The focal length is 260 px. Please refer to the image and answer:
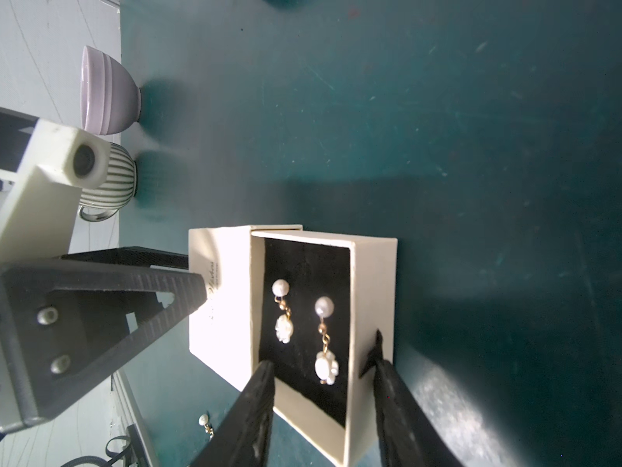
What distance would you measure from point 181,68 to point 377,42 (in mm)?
270

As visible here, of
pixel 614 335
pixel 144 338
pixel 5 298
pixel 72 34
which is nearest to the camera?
pixel 614 335

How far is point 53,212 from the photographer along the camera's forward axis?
138 mm

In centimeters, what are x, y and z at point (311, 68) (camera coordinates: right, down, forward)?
(0.0, -9.0, 15.1)

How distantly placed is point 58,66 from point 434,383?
2.456 ft

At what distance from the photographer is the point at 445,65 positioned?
3.92 inches

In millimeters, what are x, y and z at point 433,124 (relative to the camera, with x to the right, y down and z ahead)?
(49, -41, 103)

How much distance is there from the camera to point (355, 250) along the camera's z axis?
3.56 inches

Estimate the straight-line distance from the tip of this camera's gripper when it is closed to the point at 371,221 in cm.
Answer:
6.6

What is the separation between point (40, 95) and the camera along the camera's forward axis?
495mm

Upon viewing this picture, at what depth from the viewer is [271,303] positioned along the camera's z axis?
0.470 ft

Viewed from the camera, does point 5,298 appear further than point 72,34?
No

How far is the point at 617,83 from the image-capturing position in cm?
6.9

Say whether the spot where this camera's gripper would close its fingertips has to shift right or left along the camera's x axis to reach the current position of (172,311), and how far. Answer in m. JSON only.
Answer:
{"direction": "left", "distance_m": 0.078}

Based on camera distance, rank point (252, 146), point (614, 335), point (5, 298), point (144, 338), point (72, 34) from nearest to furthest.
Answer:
point (614, 335)
point (5, 298)
point (144, 338)
point (252, 146)
point (72, 34)

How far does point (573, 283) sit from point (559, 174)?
3.0 centimetres

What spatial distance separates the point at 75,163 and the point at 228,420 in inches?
5.98

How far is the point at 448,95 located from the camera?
3.90 inches

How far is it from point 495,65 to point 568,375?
0.311ft

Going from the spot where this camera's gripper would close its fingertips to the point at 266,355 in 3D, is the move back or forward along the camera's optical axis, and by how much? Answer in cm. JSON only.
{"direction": "forward", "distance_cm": 4.9}

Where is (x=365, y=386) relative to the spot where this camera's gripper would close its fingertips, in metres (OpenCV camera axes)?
(0.017, 0.003, 0.000)

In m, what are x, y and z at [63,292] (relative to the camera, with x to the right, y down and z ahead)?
(-0.116, 0.026, 0.126)

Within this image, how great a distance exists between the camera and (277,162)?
0.17 m

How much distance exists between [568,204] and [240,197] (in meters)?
0.19

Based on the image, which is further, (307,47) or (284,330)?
(307,47)

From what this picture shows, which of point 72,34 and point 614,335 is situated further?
point 72,34

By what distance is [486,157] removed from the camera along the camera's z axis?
9.0cm
